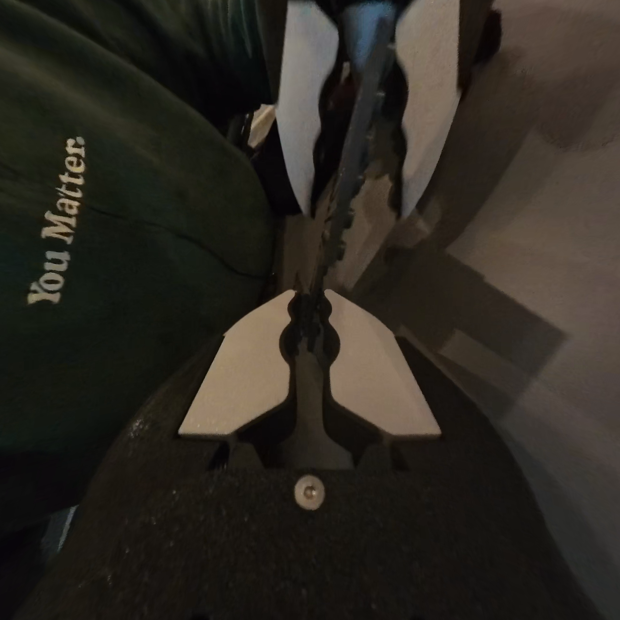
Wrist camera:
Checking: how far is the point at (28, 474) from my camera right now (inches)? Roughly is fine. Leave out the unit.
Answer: 7
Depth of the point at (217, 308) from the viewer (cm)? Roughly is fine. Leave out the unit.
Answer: 24
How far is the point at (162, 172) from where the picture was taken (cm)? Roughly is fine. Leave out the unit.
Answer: 22
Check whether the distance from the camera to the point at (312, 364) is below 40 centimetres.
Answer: Yes
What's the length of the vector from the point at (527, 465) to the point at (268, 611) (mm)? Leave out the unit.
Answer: 116
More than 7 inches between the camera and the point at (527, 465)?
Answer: No
